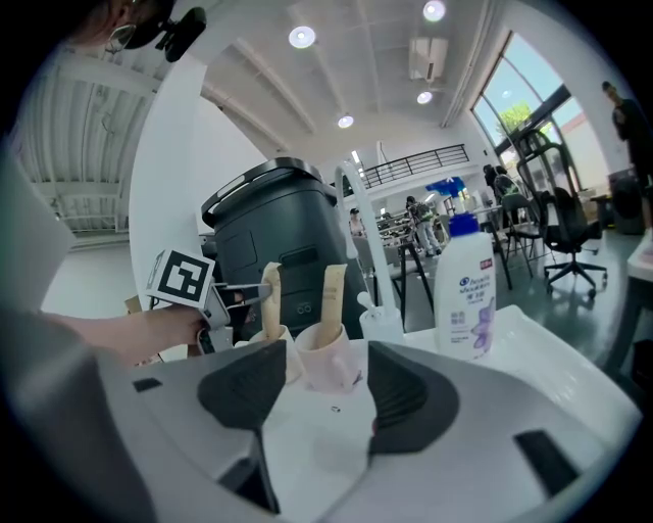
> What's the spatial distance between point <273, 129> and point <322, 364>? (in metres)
~6.238 m
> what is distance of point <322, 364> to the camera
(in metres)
Somewhere near 0.189 m.
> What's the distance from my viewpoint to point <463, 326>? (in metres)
Around 0.146 m.
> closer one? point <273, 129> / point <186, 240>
Looks like point <186, 240>.
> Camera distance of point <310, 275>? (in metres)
0.471 m.
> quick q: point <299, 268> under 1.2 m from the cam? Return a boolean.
true
